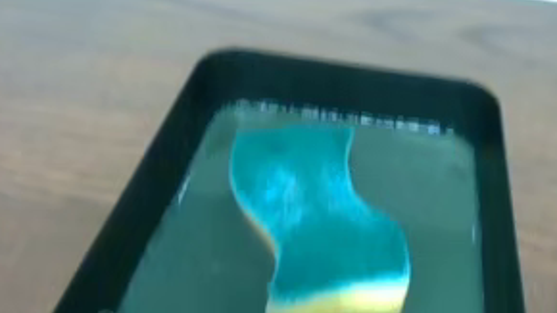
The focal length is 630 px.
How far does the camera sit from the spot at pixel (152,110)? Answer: around 0.420 m
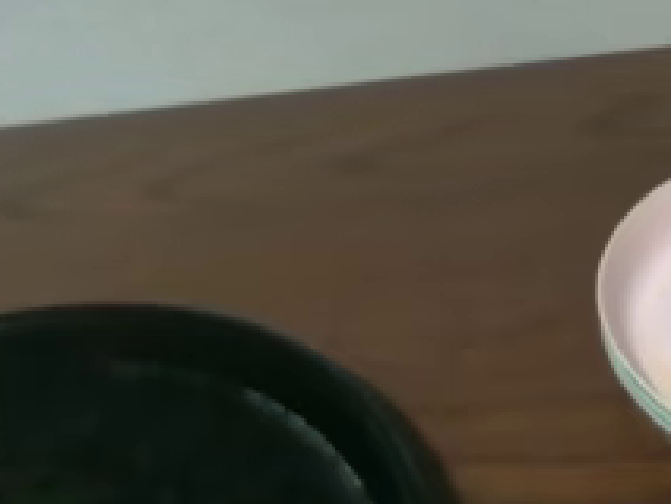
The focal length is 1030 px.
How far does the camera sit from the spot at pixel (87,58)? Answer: around 0.652 m
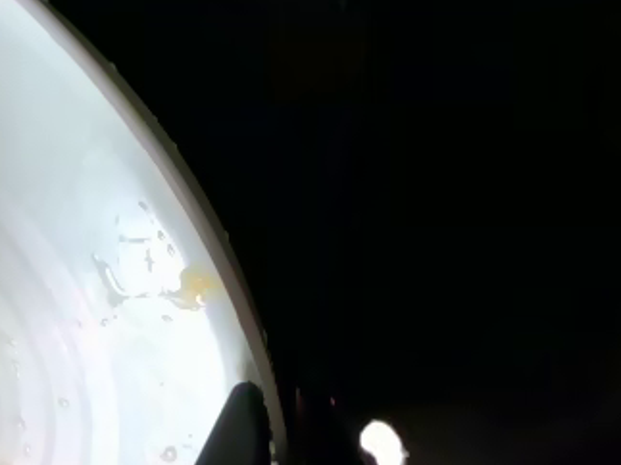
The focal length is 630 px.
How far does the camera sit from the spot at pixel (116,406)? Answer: around 0.105 m
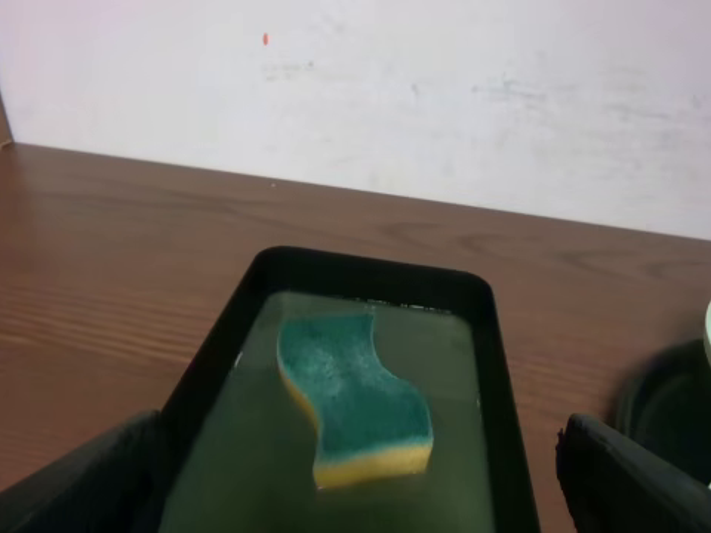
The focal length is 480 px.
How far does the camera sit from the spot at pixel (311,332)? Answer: around 0.320 m
